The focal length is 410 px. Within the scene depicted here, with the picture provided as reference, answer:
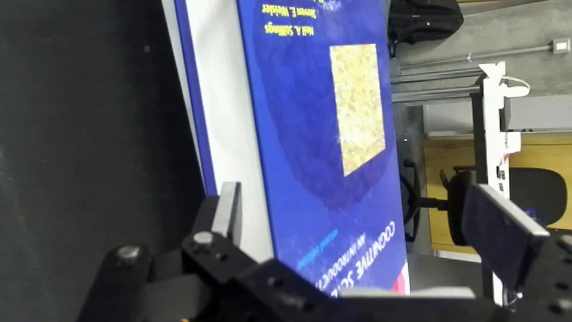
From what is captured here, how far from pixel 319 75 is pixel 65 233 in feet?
0.460

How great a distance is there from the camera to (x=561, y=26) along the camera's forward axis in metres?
2.556

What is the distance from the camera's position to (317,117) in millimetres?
208

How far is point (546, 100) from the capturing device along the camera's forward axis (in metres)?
3.129

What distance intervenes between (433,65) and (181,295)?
10.368 ft

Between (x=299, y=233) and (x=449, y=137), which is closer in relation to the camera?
(x=299, y=233)

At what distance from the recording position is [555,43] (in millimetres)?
2569

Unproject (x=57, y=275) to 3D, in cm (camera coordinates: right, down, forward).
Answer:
(-9.9, 4.9, 17.5)

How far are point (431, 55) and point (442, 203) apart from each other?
3.447 feet

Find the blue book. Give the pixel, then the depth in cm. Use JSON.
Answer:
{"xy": [314, 129], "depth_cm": 20.4}

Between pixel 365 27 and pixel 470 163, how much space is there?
3366 millimetres

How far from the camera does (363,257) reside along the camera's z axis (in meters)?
0.259

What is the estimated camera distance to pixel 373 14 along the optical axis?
0.280 m

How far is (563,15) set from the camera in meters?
2.537

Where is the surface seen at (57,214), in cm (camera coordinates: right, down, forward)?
(-9.9, 2.3, 17.4)

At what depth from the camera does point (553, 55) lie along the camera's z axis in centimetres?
262.0

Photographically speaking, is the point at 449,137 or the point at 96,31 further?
the point at 449,137

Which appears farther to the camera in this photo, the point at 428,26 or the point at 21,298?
the point at 428,26
